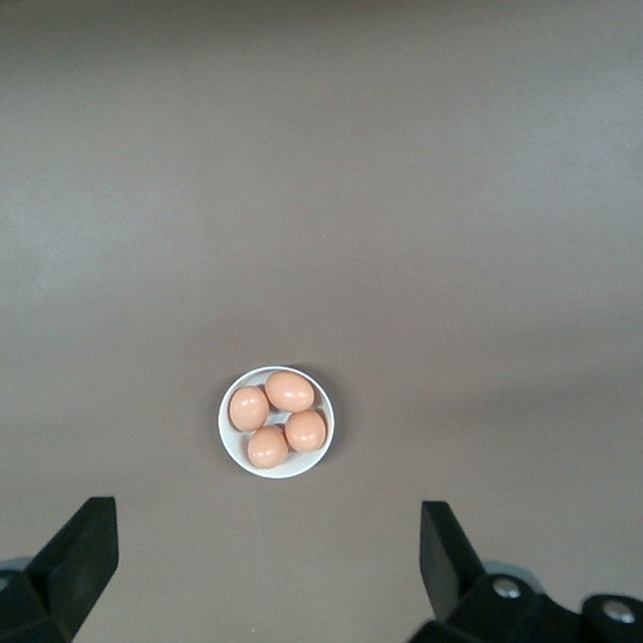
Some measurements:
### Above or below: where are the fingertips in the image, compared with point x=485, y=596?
The fingertips appear above point x=485, y=596 in the image.

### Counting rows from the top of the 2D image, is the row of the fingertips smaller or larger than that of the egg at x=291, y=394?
The row number is larger for the fingertips.

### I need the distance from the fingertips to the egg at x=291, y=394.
Around 36.4 cm, I'd say.

